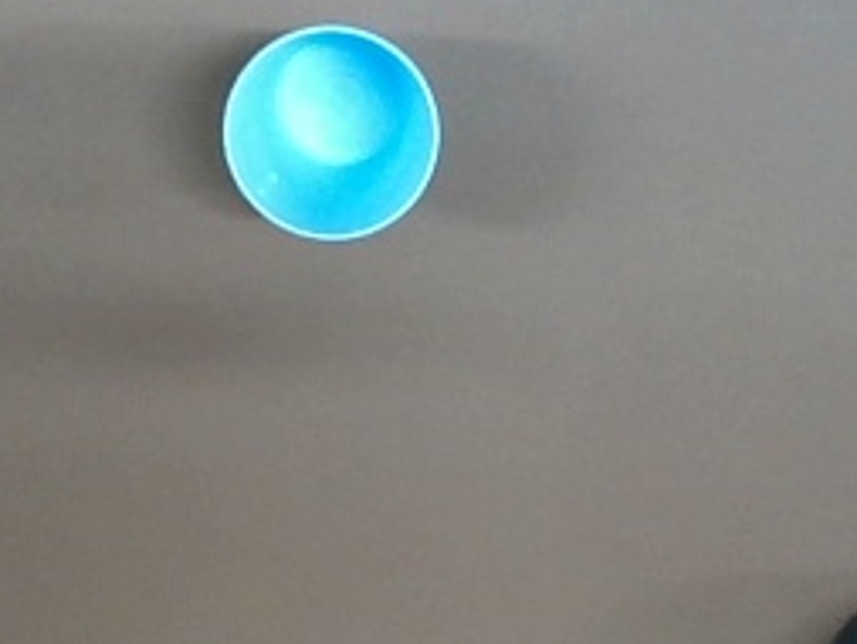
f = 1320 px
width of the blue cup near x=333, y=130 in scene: 8.1 cm.
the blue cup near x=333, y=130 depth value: 52.2 cm.
